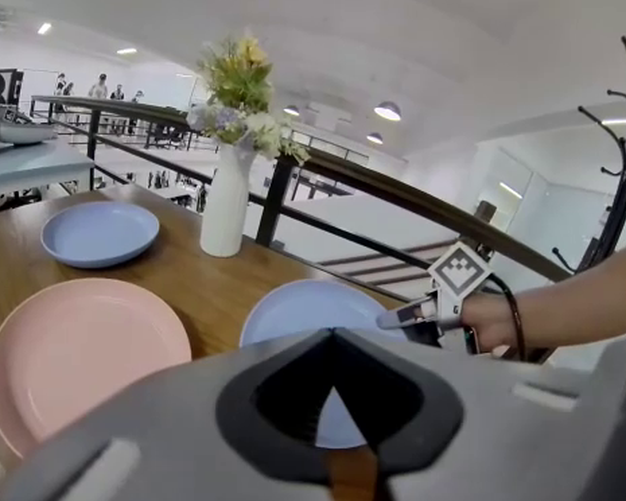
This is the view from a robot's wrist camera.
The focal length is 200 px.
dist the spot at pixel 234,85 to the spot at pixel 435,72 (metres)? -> 4.348 meters
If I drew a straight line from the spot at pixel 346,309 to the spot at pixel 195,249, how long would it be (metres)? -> 0.346 meters
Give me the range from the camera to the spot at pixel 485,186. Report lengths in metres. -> 2.514 meters
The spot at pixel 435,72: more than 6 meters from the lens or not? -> no
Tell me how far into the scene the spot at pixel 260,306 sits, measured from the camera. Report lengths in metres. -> 0.291 meters
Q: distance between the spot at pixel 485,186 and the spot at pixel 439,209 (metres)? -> 3.165 meters
